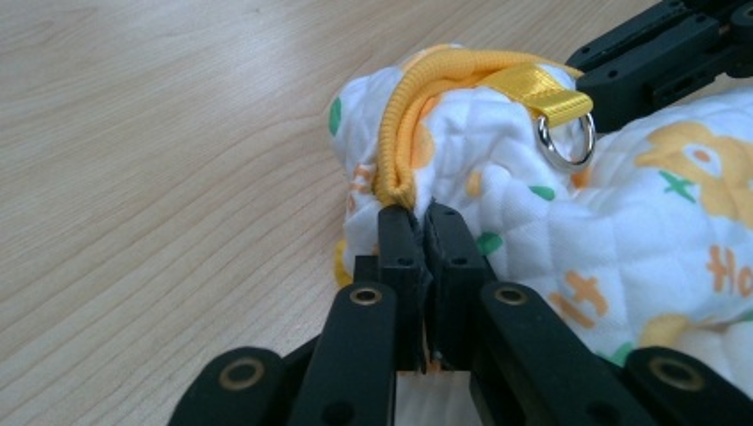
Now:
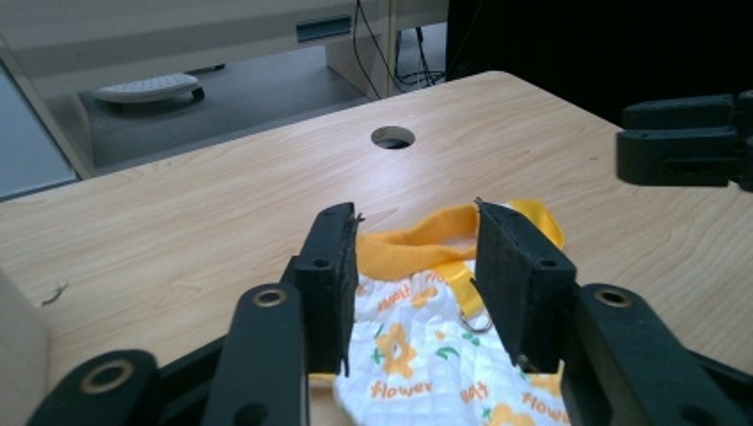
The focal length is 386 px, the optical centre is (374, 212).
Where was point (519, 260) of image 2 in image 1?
on the gripper
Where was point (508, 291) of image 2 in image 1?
on the gripper
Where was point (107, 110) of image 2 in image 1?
out of view
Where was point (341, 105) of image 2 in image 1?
out of view
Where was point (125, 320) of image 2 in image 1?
out of view
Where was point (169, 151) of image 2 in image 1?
out of view
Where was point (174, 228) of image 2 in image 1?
out of view
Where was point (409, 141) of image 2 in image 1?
out of view
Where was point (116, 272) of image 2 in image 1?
out of view
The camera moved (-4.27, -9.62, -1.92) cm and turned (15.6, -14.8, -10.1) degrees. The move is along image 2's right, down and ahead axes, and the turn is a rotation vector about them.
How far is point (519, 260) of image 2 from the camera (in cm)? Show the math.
In image 1: it moves with the camera, so can't triangulate
Estimated depth ≈ 7.7 cm
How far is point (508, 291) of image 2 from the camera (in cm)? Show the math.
In image 1: it moves with the camera, so can't triangulate
Estimated depth ≈ 8.3 cm
